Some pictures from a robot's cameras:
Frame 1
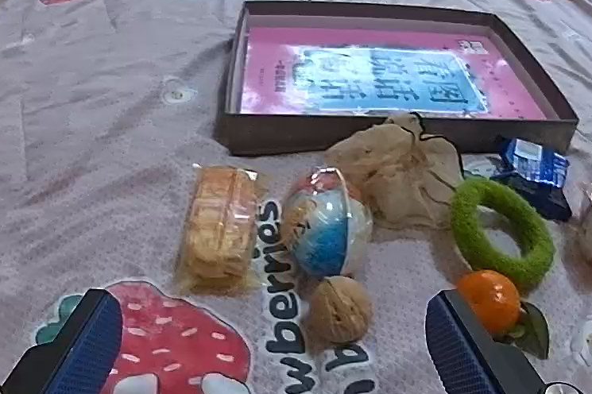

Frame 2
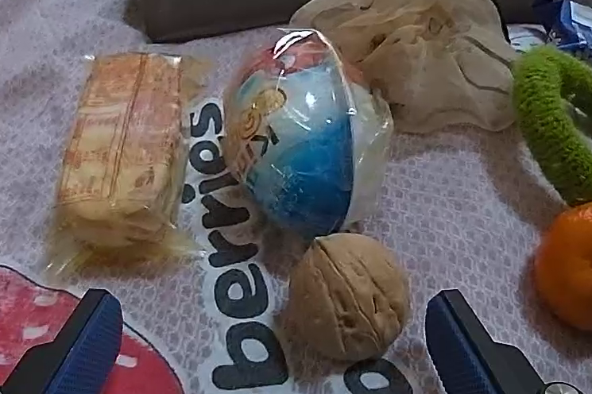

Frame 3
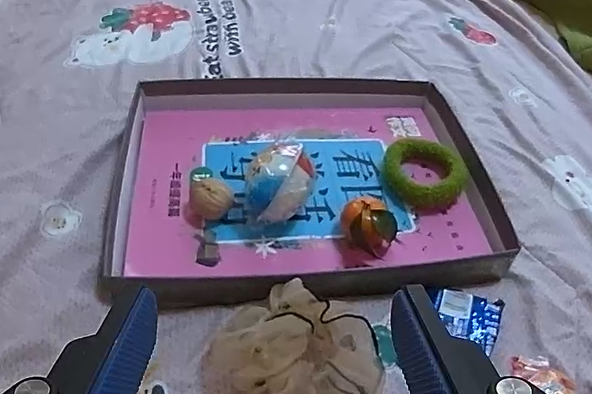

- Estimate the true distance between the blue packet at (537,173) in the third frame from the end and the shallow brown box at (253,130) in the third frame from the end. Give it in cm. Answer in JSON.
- {"answer_cm": 21.1}
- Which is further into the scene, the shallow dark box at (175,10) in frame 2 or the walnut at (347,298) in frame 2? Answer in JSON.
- {"answer": "shallow dark box"}
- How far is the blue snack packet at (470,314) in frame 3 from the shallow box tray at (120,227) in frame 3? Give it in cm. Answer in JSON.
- {"answer_cm": 25.2}
